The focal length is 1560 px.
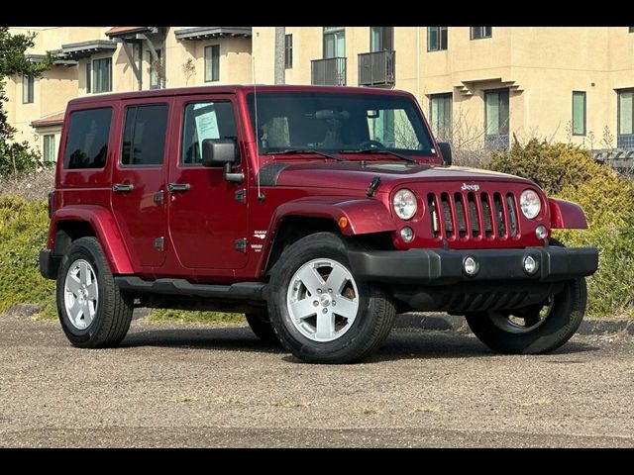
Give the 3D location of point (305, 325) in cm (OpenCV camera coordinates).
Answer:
(-8, 64, 1133)

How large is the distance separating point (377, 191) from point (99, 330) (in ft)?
10.7

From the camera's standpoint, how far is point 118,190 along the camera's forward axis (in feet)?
43.3

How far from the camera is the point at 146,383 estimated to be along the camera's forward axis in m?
10.4

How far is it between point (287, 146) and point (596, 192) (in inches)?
289

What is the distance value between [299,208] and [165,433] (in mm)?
3676

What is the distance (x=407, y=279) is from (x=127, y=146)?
11.9 feet

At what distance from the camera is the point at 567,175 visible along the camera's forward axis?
21578 mm

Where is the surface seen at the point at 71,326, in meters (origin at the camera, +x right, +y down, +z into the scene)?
(-2.09, 0.76, 13.34)

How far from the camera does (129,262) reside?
13094mm

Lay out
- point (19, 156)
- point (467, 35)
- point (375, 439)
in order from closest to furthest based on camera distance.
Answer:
point (375, 439)
point (19, 156)
point (467, 35)

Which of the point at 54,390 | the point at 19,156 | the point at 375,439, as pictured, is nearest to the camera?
the point at 375,439

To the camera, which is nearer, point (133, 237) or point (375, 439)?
point (375, 439)

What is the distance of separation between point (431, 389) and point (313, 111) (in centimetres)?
345

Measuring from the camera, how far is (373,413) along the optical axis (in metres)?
8.66

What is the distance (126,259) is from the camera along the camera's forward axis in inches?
516

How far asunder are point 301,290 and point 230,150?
1.36 meters

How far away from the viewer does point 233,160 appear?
12.1 meters

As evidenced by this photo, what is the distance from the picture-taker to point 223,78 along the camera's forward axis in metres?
59.6

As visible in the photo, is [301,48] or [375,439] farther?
[301,48]

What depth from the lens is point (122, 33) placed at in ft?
209

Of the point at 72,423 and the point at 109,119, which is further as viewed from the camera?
the point at 109,119

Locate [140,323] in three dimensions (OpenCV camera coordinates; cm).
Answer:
(-189, 92, 1673)
